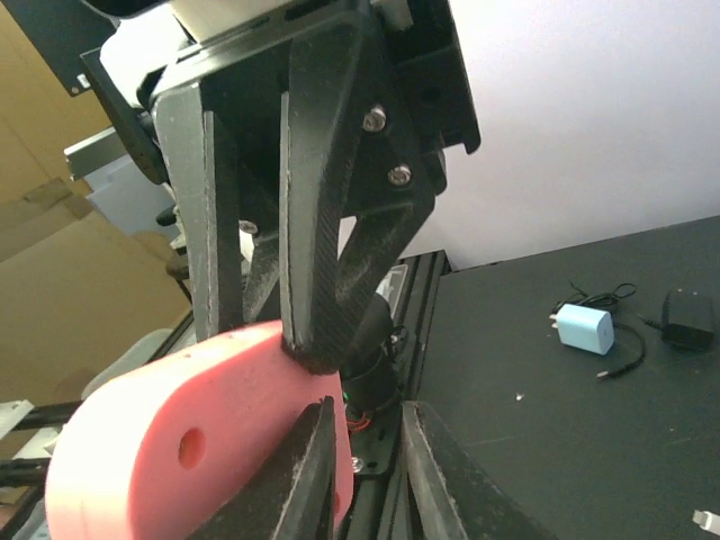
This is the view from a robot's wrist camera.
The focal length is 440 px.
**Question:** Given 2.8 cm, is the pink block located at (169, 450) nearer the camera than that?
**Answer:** No

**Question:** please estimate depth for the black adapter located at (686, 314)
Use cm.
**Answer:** The black adapter located at (686, 314) sits about 39.6 cm away.

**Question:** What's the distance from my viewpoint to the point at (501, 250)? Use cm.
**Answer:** Looks like 71.3 cm.

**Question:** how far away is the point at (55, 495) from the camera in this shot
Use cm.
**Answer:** About 6.1 cm.

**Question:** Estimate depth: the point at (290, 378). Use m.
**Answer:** Roughly 0.092 m.

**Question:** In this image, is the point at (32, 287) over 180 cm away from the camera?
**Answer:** Yes

